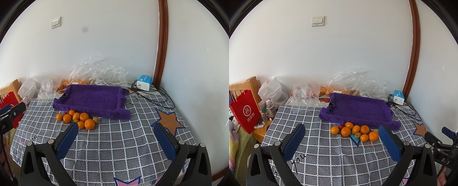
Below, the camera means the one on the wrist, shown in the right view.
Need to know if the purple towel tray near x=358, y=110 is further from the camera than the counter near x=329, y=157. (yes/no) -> Yes
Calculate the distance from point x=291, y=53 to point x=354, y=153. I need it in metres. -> 0.708
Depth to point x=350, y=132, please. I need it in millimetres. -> 330
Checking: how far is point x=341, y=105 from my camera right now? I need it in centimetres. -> 49.5
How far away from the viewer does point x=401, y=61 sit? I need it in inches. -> 22.3
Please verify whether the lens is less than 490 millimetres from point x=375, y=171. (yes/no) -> Yes
